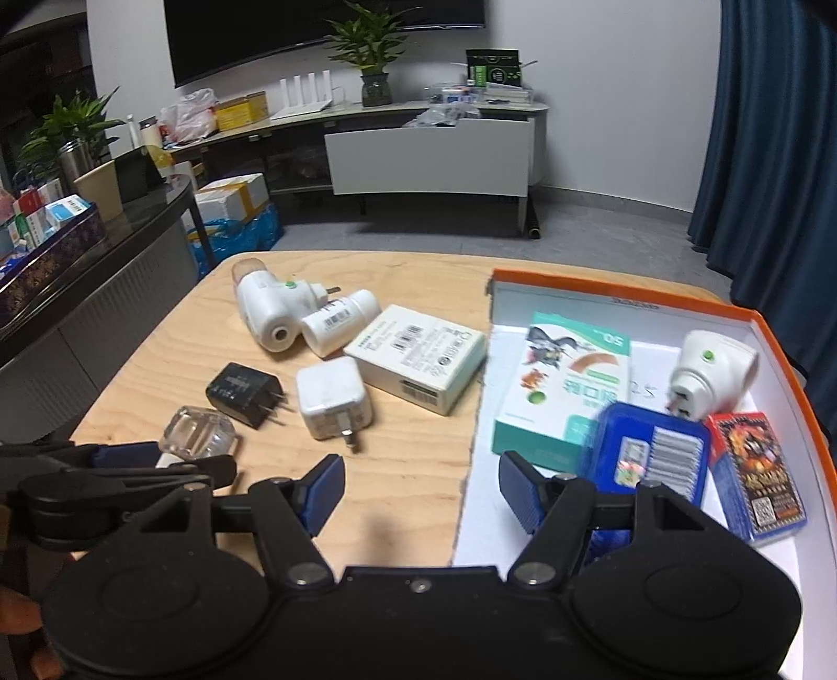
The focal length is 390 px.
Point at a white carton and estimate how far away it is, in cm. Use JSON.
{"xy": [422, 360], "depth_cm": 24.1}
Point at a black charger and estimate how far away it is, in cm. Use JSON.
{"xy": [245, 393], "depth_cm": 23.5}
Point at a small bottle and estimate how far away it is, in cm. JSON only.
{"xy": [329, 329], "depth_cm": 26.9}
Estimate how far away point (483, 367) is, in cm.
26.6
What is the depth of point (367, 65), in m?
0.992
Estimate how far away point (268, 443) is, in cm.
23.1
